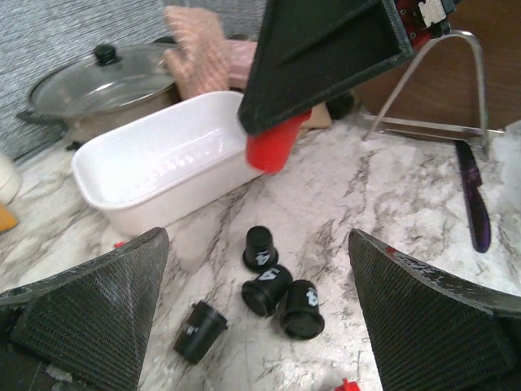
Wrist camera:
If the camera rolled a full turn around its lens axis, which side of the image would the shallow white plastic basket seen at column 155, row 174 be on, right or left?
left
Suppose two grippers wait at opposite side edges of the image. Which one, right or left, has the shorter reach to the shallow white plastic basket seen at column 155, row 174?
left
